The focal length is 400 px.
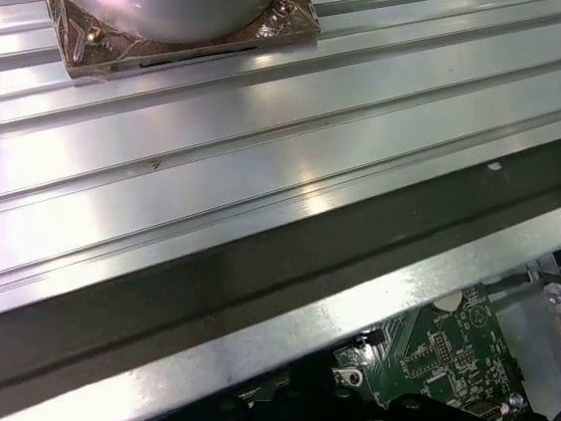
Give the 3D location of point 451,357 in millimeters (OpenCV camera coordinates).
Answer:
(97, 84, 221)

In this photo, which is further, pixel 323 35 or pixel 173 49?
pixel 323 35

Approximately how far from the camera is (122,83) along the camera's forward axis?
0.235 meters

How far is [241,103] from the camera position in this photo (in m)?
0.245

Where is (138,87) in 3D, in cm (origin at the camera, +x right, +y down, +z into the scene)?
(-8.4, -7.3, 23.5)

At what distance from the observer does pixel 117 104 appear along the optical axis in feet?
0.756

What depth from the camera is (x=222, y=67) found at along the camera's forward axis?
24.9cm

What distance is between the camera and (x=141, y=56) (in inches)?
9.19

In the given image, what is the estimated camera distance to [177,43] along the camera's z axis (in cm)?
23.9

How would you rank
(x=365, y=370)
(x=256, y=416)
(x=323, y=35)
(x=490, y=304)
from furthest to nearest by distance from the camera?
1. (x=323, y=35)
2. (x=490, y=304)
3. (x=365, y=370)
4. (x=256, y=416)

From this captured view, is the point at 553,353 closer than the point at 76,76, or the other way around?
the point at 76,76

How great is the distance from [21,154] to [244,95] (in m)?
0.129

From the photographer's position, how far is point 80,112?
0.739 ft

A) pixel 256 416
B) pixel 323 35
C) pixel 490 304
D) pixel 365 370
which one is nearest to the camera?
pixel 256 416

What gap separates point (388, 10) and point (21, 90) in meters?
0.243

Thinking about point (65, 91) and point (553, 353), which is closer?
point (65, 91)

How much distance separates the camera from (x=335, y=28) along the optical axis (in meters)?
0.271

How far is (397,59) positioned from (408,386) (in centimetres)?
21.1

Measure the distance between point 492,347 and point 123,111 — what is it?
0.256 meters

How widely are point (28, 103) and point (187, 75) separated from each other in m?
0.090

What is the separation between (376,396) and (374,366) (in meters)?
0.015

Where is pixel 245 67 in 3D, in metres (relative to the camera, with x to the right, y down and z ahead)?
(-0.022, -0.091, 0.252)

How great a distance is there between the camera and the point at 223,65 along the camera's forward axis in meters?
0.250
